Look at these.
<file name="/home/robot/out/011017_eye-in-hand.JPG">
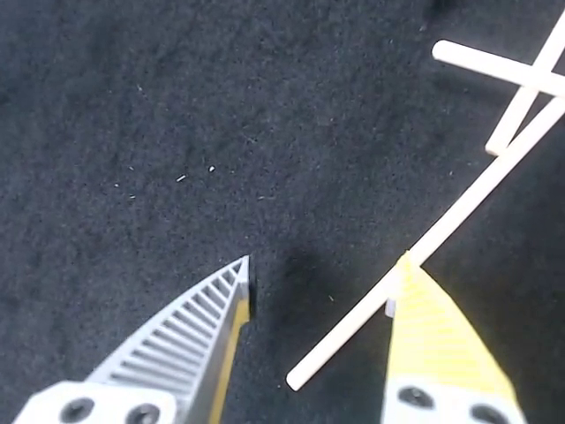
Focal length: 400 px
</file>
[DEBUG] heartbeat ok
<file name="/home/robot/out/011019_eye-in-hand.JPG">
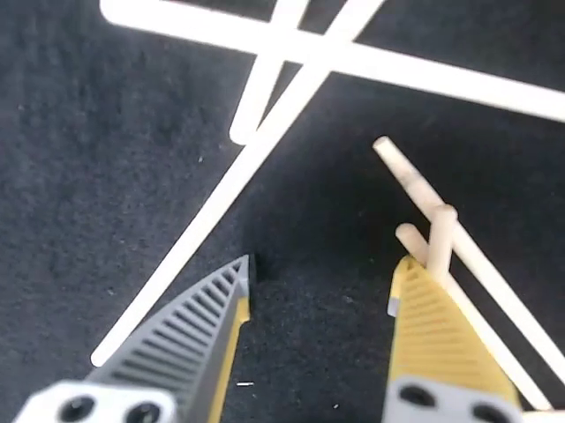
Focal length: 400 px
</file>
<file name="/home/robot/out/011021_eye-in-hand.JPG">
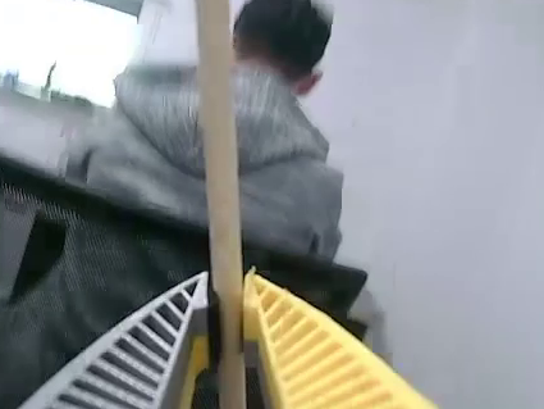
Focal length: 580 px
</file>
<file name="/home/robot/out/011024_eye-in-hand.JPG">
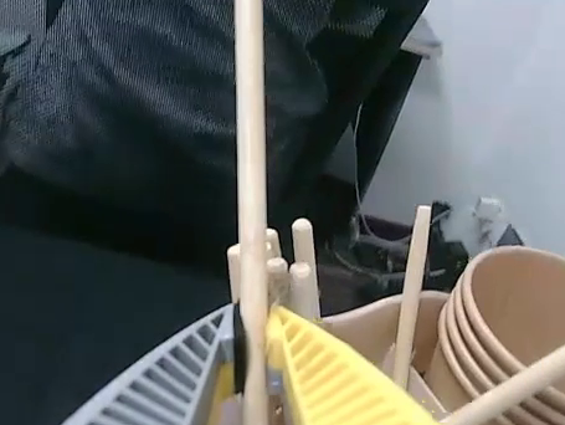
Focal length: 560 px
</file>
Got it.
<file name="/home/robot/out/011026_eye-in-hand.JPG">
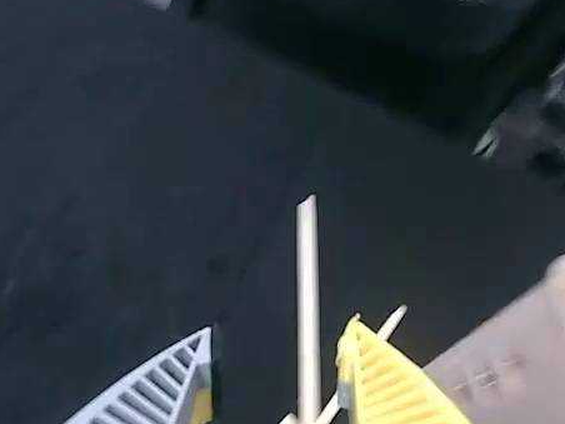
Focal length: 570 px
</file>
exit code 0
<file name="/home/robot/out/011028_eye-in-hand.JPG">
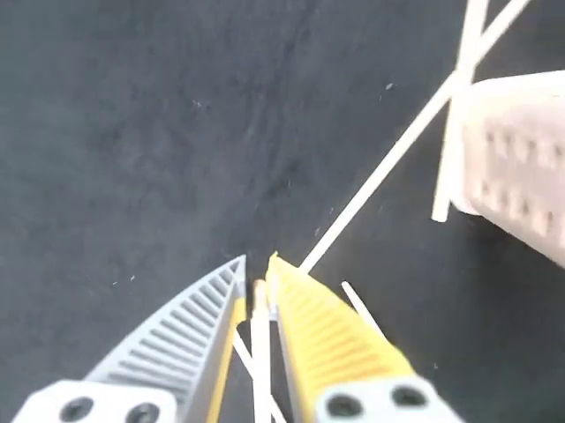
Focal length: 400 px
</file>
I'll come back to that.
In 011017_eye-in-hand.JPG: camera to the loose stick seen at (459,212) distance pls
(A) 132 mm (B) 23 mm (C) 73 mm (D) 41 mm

(A) 132 mm

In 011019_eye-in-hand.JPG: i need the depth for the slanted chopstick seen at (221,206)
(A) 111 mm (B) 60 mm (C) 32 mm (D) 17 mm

(A) 111 mm

